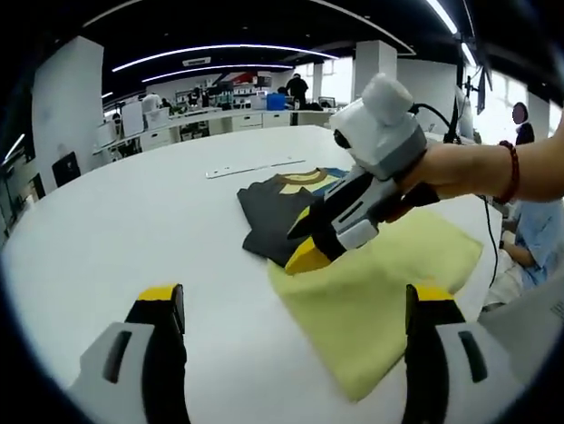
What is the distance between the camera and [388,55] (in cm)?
278.5

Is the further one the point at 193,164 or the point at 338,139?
the point at 193,164

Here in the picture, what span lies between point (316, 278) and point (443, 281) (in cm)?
18.4

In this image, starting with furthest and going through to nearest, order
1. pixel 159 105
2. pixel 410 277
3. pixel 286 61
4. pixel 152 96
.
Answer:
1. pixel 286 61
2. pixel 159 105
3. pixel 152 96
4. pixel 410 277

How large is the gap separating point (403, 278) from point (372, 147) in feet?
0.583

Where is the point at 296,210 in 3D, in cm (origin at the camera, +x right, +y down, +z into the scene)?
(2.4, -0.3, 32.9)

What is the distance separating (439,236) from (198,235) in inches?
16.58

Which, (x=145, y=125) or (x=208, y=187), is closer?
(x=208, y=187)

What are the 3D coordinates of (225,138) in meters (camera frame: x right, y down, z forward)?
(-0.273, -0.346, 0.837)

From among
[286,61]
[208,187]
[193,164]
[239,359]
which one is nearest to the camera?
[239,359]

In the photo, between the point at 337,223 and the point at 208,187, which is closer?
the point at 337,223

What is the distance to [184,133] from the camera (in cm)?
400.4

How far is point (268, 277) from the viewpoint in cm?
22.4

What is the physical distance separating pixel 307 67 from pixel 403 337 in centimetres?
755.1

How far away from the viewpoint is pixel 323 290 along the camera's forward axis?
0.204m

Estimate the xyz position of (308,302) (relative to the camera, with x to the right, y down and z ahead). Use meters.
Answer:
(0.028, 0.099, 0.191)

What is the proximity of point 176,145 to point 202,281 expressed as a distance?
2.739 feet

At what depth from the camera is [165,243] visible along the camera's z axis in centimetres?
26.6

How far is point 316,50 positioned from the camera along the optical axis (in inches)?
164.71

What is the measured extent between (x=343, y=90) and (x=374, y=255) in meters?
6.052

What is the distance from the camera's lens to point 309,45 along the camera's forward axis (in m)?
4.049

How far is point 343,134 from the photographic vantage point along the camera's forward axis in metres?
0.147

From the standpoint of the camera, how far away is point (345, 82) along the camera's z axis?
14.828ft
